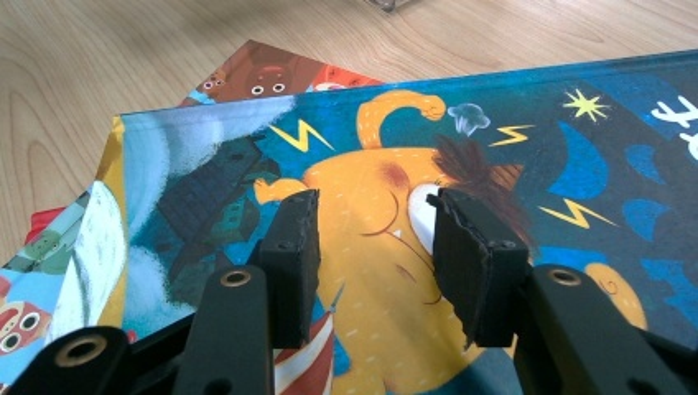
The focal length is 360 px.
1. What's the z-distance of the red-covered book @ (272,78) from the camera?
17.0 cm
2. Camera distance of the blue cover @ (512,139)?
13.3 cm
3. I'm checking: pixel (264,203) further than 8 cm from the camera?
Yep
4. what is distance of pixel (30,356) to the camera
10.8 cm
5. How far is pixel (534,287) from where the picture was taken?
6.4 cm
